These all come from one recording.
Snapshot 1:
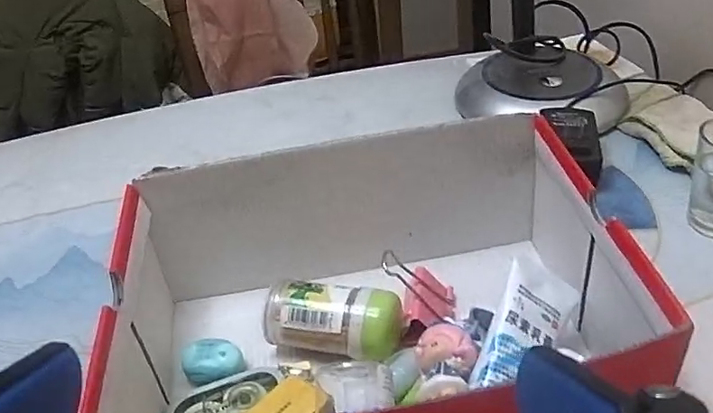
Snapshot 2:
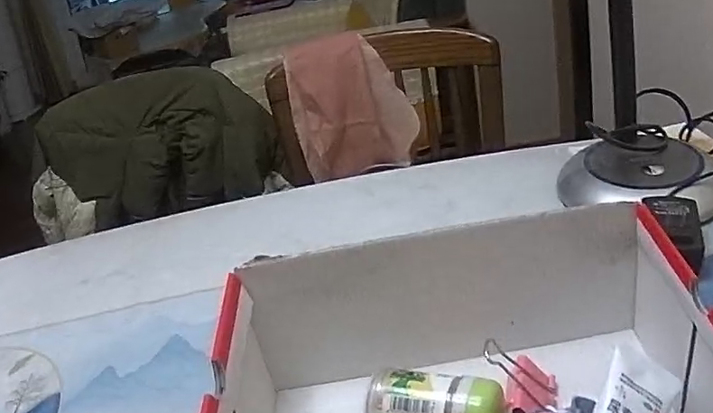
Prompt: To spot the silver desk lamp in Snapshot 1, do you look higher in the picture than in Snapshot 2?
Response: Yes.

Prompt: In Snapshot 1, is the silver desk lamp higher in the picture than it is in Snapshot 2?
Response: Yes.

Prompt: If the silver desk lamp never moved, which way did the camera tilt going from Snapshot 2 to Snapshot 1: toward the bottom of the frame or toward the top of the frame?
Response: Toward the bottom of the frame.

